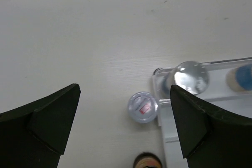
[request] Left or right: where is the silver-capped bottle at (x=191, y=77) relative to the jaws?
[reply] Right.
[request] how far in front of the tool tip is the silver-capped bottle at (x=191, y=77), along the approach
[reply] 3.0 in.
